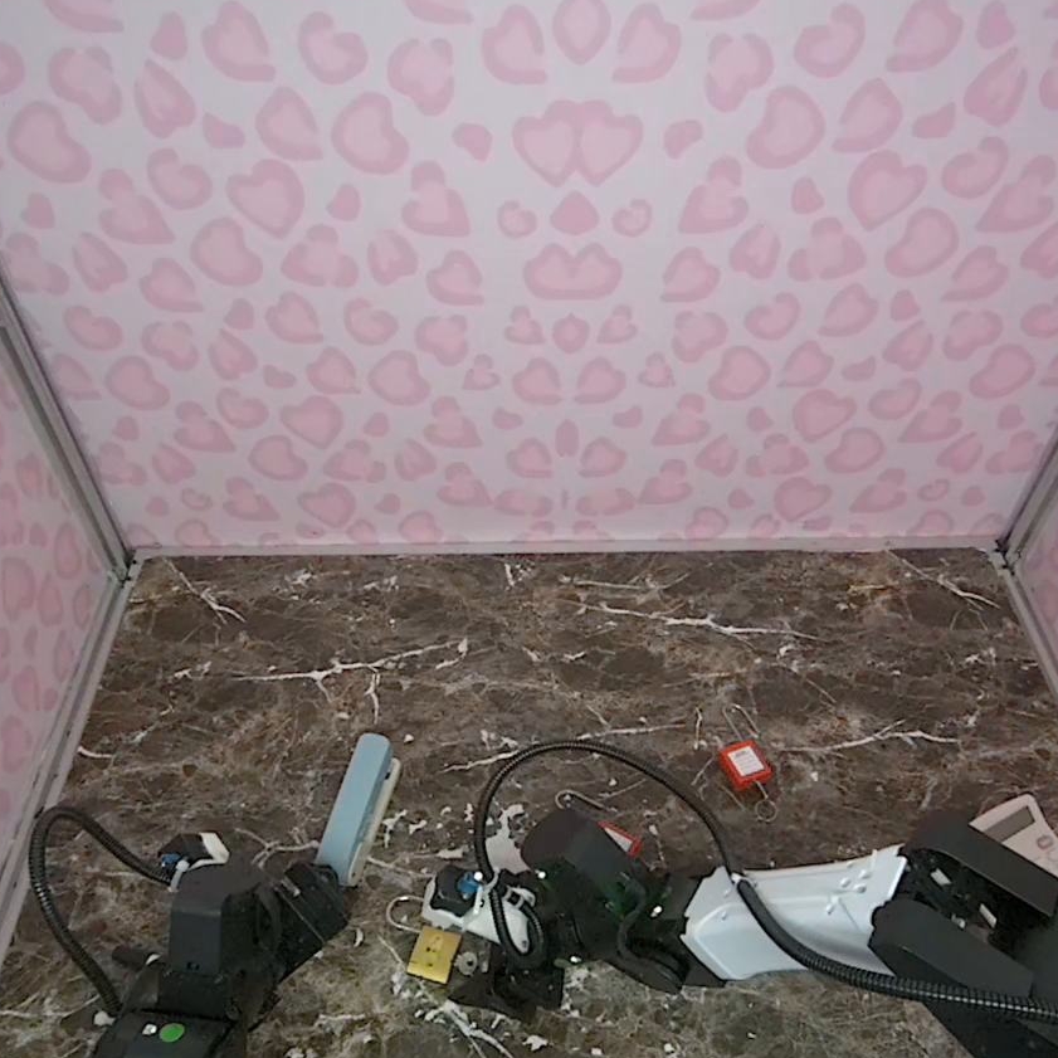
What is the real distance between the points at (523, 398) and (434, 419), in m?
0.109
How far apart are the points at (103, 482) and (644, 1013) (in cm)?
89.4
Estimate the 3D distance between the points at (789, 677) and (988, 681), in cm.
23.0
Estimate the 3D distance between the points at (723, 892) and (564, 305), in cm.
64.8
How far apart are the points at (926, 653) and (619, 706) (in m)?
0.379
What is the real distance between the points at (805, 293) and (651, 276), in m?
0.168
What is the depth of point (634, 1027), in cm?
85.0
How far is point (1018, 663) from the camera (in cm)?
110.8
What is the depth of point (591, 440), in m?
1.143
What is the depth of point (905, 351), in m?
1.053
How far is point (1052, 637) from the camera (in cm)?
119.6
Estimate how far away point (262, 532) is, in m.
1.252
